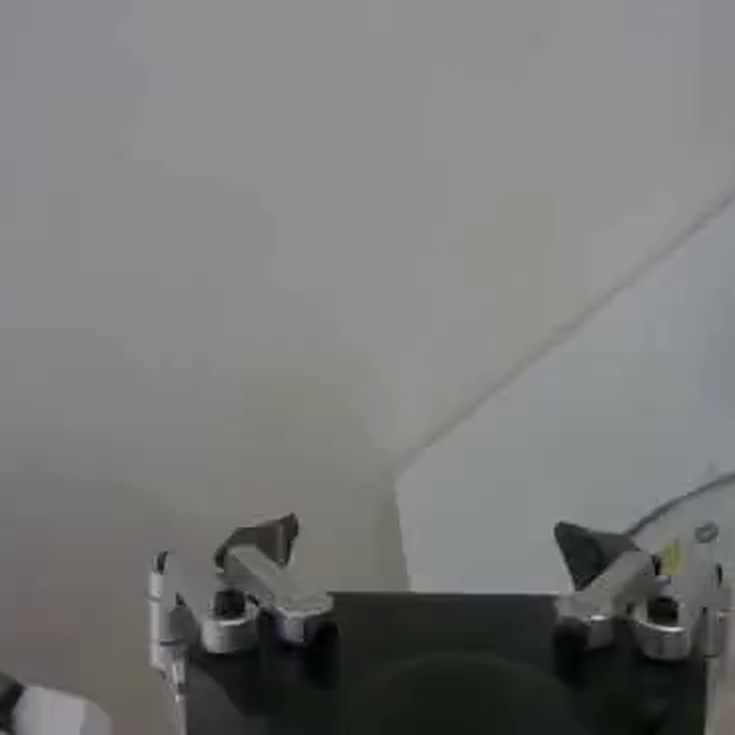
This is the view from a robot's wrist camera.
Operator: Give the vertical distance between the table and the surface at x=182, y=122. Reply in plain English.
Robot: It's 40.0 cm up.
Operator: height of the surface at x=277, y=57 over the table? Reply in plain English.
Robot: Its height is 38.1 cm.
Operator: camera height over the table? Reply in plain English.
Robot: It's 33.8 cm up.
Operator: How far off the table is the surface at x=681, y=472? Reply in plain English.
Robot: Its height is 0.0 cm.
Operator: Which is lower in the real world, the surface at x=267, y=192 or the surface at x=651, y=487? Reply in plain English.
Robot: It's the surface at x=651, y=487.
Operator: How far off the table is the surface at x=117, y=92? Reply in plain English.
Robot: Its height is 45.3 cm.
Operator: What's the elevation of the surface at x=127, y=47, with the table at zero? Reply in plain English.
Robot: Its height is 46.9 cm.
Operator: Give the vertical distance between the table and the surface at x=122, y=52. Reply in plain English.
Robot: It's 46.9 cm up.
